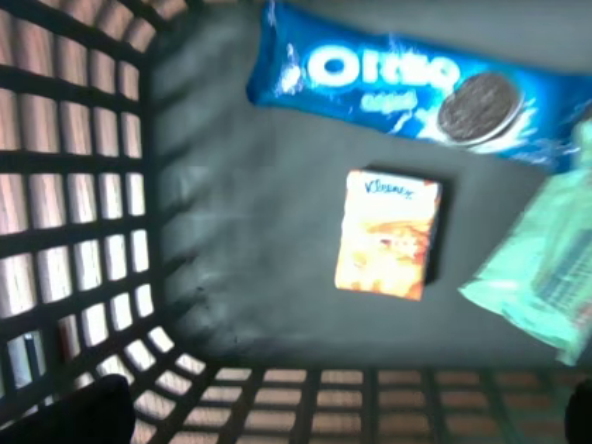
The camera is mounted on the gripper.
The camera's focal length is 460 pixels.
Operator: Gust hitting the blue Oreo pack seen at 415,90 on its outward-facing side: would it move right or left in the photo?
Robot: Left.
Operator: Suppose a hand passes sideways just in front of the lens, blocking the blue Oreo pack seen at 415,90 earlier than the pale green soft pack seen at 585,247. From which side, right or left, did it enter?
Robot: Left.
Operator: To close the horizontal gap between the pale green soft pack seen at 585,247 and the gripper by moving only the gripper, should it be shifted left or right?
Robot: Right.
